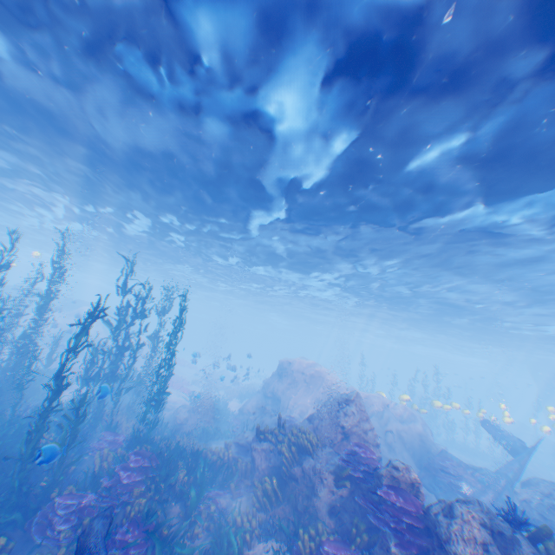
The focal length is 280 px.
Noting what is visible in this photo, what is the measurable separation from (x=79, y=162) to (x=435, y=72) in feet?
52.8

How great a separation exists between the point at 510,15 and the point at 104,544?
40.5 ft

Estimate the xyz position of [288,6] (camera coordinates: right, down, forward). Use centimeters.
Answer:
(23, -585, 599)

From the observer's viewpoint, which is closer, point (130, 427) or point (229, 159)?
point (229, 159)

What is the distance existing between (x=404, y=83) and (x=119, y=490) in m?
13.8

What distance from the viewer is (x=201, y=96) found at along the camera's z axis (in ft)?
28.7

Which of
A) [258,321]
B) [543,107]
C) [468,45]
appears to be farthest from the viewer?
[258,321]

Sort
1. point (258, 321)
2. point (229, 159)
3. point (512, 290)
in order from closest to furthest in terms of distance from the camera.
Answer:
point (229, 159) < point (512, 290) < point (258, 321)

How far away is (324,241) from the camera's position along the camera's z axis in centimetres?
1716

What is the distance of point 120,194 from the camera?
1708 cm

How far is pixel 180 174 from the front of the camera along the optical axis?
13.4m

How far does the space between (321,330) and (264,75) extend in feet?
204

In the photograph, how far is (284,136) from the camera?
960cm

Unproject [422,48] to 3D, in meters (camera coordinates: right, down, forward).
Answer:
(3.24, -5.11, 6.19)

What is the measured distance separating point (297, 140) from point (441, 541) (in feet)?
37.2

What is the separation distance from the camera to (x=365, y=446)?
878 cm

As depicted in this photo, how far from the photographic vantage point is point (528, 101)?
22.3 feet

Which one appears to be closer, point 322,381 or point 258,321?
point 322,381

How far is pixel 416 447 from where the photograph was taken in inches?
636

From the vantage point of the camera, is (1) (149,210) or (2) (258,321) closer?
(1) (149,210)

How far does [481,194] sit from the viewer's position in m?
10.2

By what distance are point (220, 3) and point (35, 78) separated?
25.6 feet

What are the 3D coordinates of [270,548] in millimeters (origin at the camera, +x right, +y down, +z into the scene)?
(-204, 7507, 7688)
